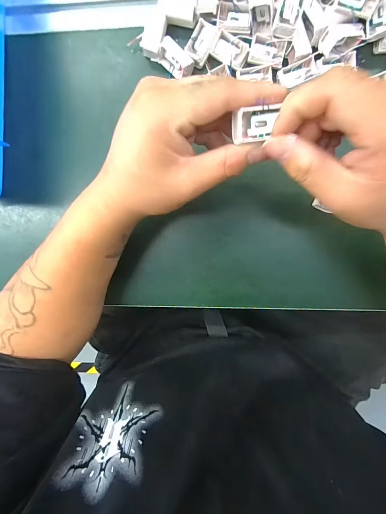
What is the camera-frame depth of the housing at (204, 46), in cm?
25.7
